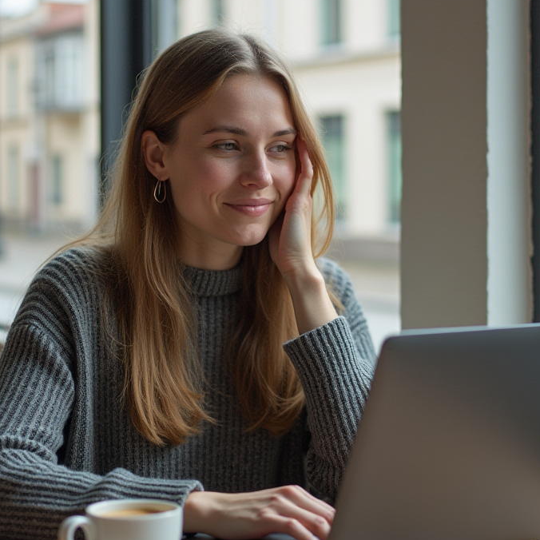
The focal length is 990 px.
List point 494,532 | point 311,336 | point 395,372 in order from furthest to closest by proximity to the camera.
point 311,336 > point 494,532 > point 395,372

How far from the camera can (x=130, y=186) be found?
1626 mm

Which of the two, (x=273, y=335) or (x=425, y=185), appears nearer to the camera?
(x=273, y=335)

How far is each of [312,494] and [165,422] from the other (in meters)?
0.25

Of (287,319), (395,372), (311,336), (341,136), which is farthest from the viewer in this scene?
(341,136)

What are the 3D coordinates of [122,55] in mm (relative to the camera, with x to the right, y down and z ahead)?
(-455, -662, 3042)

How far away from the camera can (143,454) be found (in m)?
1.46

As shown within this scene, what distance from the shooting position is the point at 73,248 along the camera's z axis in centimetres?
155

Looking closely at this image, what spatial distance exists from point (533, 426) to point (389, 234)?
1406 millimetres

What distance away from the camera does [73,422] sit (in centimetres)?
141

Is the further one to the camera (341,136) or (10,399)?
(341,136)

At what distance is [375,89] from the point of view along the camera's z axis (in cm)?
1017

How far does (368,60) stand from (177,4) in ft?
26.9

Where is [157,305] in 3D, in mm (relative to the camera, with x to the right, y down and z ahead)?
(-170, 54, 1499)

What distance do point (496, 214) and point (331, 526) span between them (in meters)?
0.95

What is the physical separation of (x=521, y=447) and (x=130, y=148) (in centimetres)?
85

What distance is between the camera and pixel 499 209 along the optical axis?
1.77 metres

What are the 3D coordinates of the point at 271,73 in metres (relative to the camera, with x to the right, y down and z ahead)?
(0.00, -0.31, 1.55)

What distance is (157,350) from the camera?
1.48 meters

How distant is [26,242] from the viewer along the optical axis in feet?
43.1

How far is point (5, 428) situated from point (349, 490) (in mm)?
523

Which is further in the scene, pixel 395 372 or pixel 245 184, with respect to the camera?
pixel 245 184

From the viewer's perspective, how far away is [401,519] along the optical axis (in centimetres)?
99
